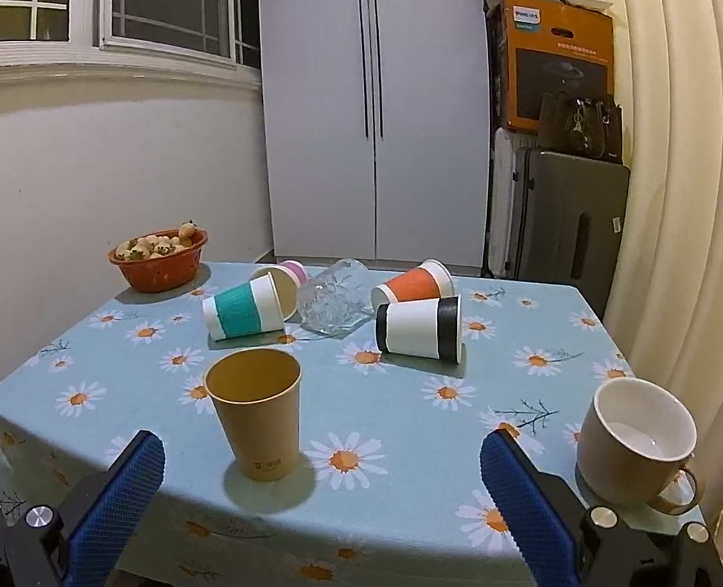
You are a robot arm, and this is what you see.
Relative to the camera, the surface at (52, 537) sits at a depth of 5.0 cm.
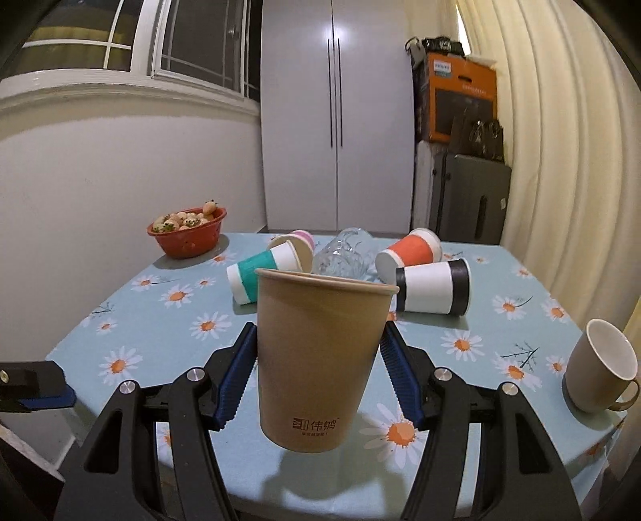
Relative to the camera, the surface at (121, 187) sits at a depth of 54.8 cm.
